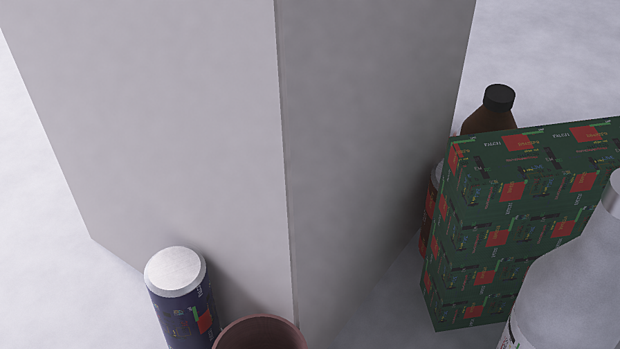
From this vantage point, how far off is the spot at 50,76?
Approx. 52.7 centimetres
How far back from the lens is the box at pixel 510,212?
Approx. 51.7 centimetres
Camera-to-can at pixel 183,298 range?
Approx. 53.1 centimetres
Is the spot at 612,279 nearer the camera than the spot at 479,302 is? Return a boolean.
True
I'm trying to figure out if the spot at 434,326 or the spot at 513,239 is closer to the camera. Which?
The spot at 513,239
Where along the depth axis is the spot at 471,253, counting from the camera?
Approx. 55.1 centimetres
Work out how far the spot at 378,266 is from the camera's viewpoint.
Approx. 66.3 centimetres
